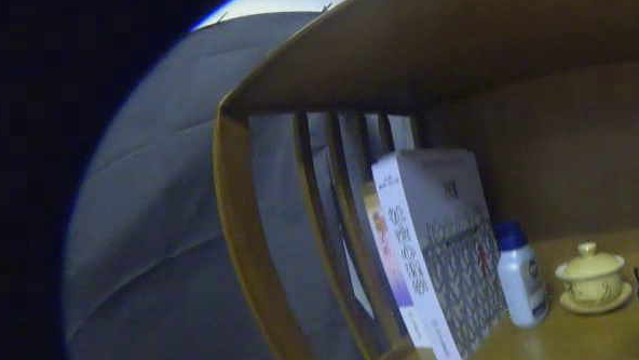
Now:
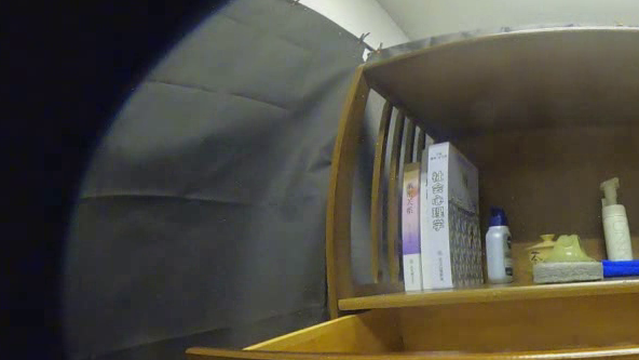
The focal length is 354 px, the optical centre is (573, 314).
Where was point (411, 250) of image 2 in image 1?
[406, 302]
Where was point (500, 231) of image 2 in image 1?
[517, 259]
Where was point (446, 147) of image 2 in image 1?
[396, 165]
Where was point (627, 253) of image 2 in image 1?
out of view
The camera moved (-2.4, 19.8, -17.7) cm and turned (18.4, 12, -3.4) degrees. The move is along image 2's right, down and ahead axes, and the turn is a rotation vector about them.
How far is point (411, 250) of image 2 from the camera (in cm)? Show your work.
Same point in image 1: (406, 302)
Lens distortion: too large to triangulate
Depth ≈ 49.9 cm
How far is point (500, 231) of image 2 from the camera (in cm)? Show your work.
Same point in image 1: (517, 259)
Lens distortion: too large to triangulate
Depth ≈ 52.7 cm
